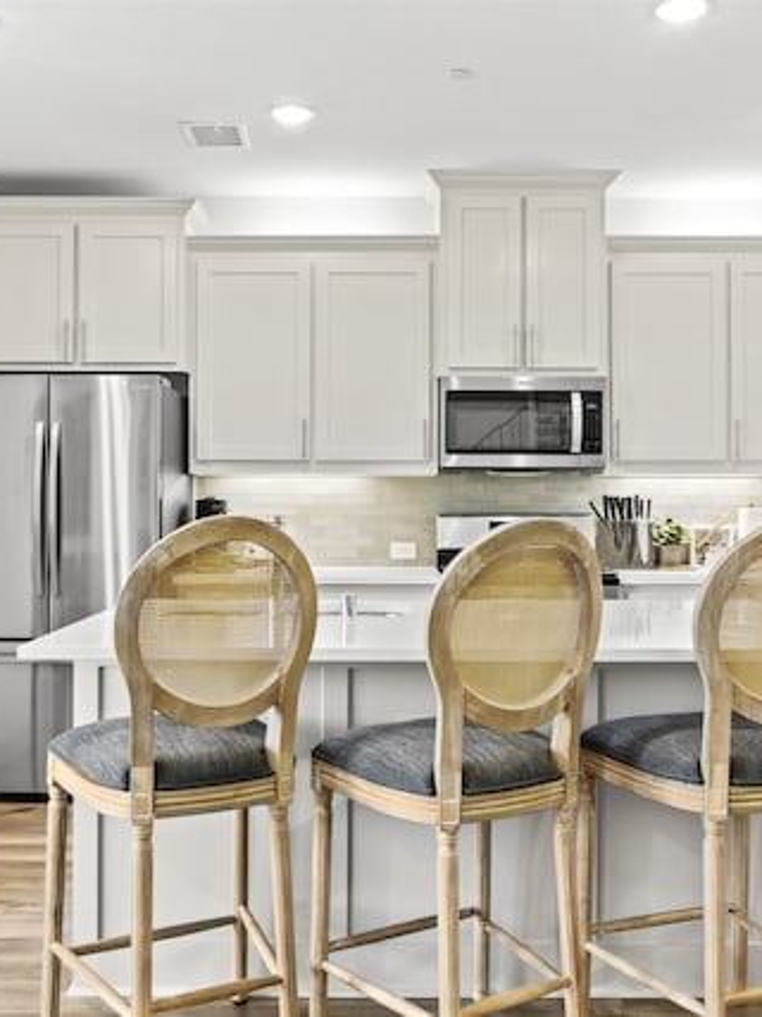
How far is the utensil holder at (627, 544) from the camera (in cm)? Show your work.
Edge pixels: (595, 546), (653, 546)
Real size ≈ 27.0 cm
Size in the image = 653 − 595 = 58 px
Focal length ≈ 1080 px
Distance = focal length × real size ÷ size in the image = 1080 × 27.0 ÷ 58 = 502.8 cm
